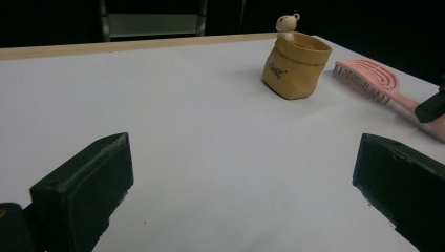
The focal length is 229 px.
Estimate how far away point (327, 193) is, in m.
0.212
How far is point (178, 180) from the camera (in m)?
0.197
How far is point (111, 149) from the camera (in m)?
0.074
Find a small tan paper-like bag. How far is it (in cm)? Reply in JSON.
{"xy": [296, 65], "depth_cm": 30.6}
